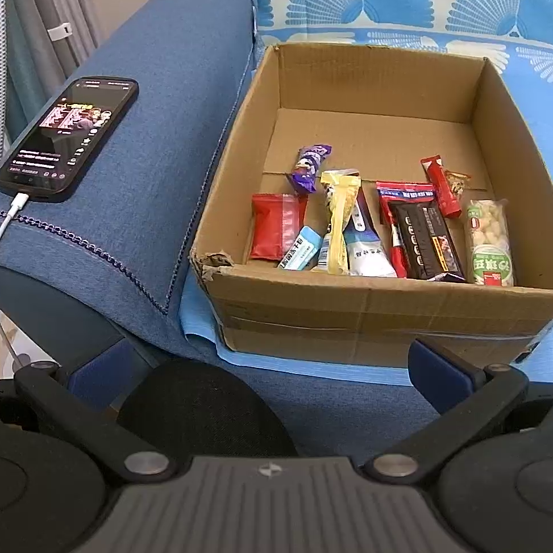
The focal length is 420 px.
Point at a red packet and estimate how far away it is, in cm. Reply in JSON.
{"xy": [275, 225], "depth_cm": 40.3}
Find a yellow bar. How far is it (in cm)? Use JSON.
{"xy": [340, 212], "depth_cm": 38.6}
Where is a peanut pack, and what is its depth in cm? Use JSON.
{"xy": [489, 240], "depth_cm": 35.4}
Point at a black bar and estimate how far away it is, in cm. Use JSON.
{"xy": [426, 240], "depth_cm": 36.5}
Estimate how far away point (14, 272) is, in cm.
26.2
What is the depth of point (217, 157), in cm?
47.8
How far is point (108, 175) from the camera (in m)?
0.323
